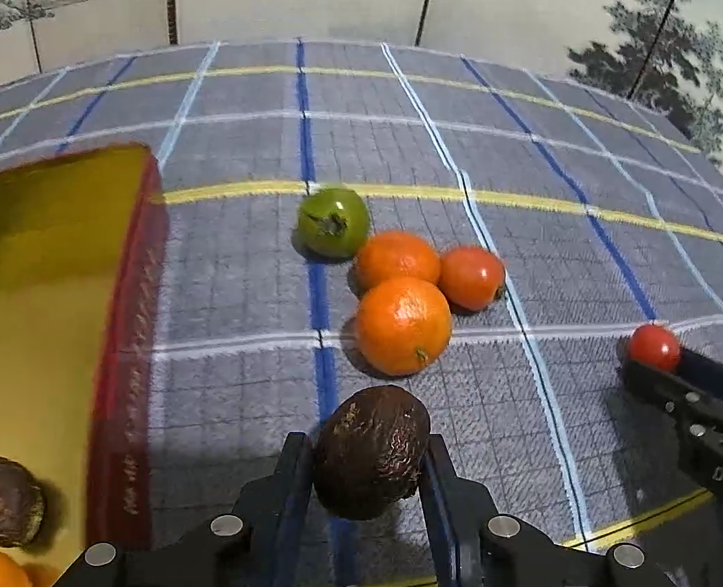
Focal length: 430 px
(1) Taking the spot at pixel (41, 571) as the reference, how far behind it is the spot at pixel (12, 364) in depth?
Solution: 0.052 metres
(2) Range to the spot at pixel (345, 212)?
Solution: 0.200 metres
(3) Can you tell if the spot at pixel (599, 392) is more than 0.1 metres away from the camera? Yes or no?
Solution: yes
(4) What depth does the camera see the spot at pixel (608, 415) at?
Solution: 0.180 metres
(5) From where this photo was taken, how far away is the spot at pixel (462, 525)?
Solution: 0.072 metres
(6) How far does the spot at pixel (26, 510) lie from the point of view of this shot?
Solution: 0.104 metres
